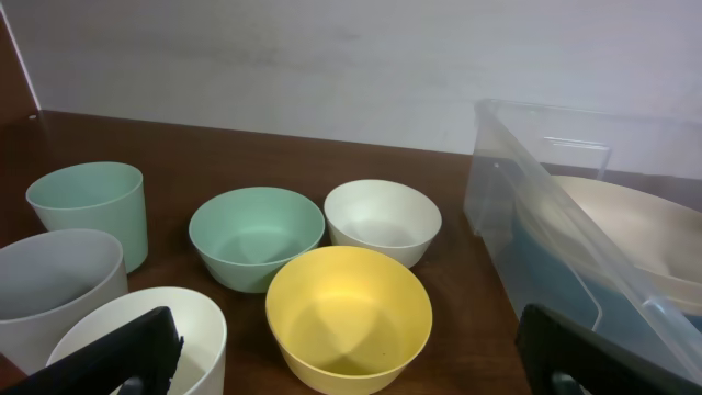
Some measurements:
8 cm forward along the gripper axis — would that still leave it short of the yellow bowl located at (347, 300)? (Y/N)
Y
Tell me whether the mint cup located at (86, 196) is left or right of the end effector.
left
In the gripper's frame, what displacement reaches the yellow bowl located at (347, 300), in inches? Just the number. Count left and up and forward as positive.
0.2, -5.6, 6.6
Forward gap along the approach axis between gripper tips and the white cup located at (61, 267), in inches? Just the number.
4.8
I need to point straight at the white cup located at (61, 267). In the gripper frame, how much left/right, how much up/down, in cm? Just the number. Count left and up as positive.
19.6, -7.5
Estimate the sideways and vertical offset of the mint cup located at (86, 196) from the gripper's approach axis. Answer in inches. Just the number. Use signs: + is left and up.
9.3, -2.5
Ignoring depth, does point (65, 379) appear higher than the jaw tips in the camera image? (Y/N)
N
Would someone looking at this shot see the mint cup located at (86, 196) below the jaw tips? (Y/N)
N
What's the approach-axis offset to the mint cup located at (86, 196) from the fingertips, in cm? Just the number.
20.9
